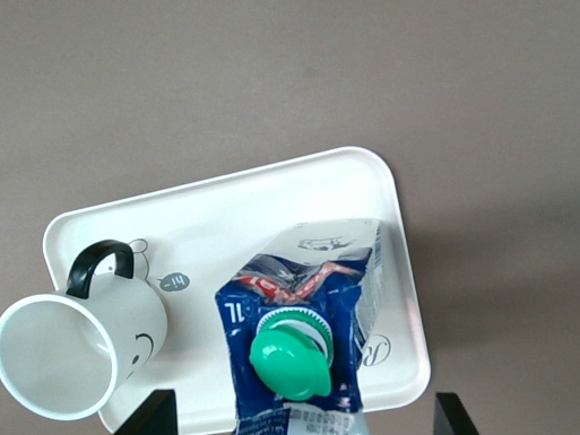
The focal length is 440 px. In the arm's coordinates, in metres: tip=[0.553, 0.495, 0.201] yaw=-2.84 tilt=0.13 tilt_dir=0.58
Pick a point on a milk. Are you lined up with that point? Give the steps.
Milk: pixel (300, 356)
Going straight down, the gripper lands at: (310, 402)
Gap right in the image ≈ -0.003 m
Gap up in the image ≈ 0.020 m
Image right, in the arm's axes = (cos(yaw), sin(yaw)) = (cos(-2.84), sin(-2.84)) = (-0.955, -0.297)
Image up, in the arm's axes = (-sin(yaw), cos(yaw)) = (0.297, -0.955)
Move = gap right × image right + gap up × image up = -0.003 × (-0.955, -0.297) + 0.020 × (0.297, -0.955) = (0.009, -0.018) m
Target = tip + move = (0.553, 0.495) + (0.009, -0.018) = (0.562, 0.477) m
Length of the move = √(0.009² + (-0.018)²) = 0.02012 m
Lined up (within 0.02 m)? 0.02012 ≥ 0.02, so no
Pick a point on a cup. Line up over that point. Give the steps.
Cup: pixel (70, 350)
Going straight down, the gripper lands at: (310, 402)
Gap right in the image ≈ -0.221 m
Gap up in the image ≈ -0.050 m, after correcting for the viewing angle (in raw pixels, the point is above the landing spot)
Image right, in the arm's axes = (cos(yaw), sin(yaw)) = (cos(-2.84), sin(-2.84)) = (-0.955, -0.297)
Image up, in the arm's axes = (-sin(yaw), cos(yaw)) = (0.297, -0.955)
Move = gap right × image right + gap up × image up = -0.221 × (-0.955, -0.297) + (-0.050) × (0.297, -0.955) = (0.196, 0.113) m
Target = tip + move = (0.553, 0.495) + (0.196, 0.113) = (0.749, 0.608) m
Length of the move = √(0.196² + 0.113²) = 0.226 m
Lined up before the move (within 0.02 m)? 0.226 ≥ 0.02, so no
